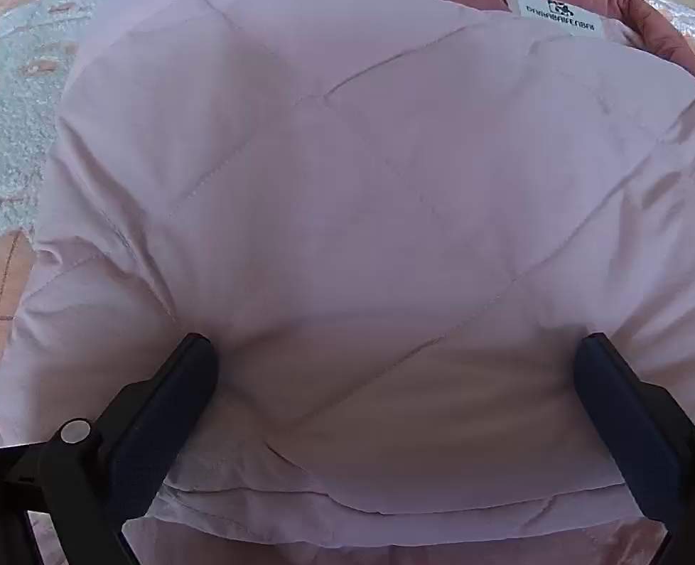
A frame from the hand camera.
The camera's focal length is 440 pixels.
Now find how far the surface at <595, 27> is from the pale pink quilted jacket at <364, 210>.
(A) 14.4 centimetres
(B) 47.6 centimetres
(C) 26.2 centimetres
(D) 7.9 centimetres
(C)
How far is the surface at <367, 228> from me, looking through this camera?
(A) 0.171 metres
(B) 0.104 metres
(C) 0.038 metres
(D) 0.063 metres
(B)
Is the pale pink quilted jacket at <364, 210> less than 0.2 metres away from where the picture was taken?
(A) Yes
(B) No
(A)
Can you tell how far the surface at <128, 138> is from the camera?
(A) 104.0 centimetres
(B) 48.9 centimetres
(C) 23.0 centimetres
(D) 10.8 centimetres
(D)
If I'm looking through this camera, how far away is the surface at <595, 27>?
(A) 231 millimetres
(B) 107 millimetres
(A)
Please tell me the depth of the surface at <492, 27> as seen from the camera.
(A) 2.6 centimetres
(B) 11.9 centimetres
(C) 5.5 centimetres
(B)
